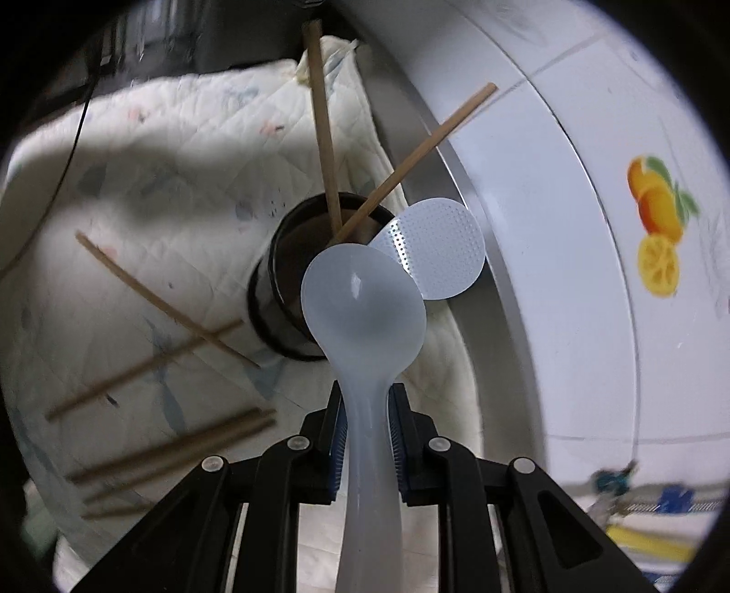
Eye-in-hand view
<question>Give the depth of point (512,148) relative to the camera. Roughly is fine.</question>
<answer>7 in, roughly.</answer>
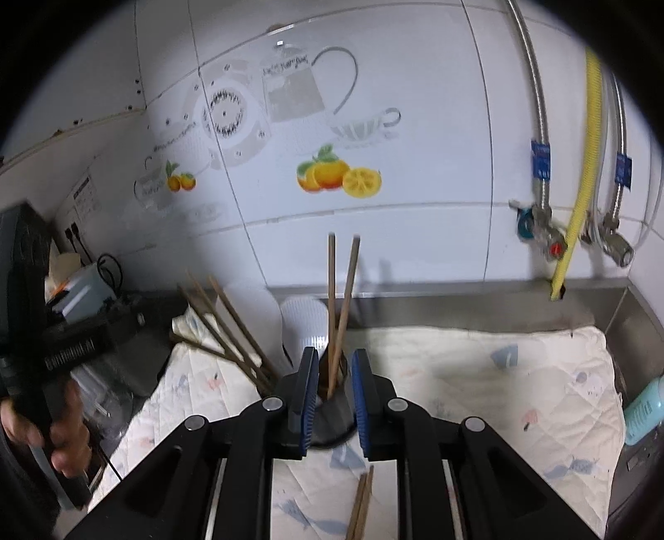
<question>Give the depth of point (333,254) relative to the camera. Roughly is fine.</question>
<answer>11 in, roughly.</answer>
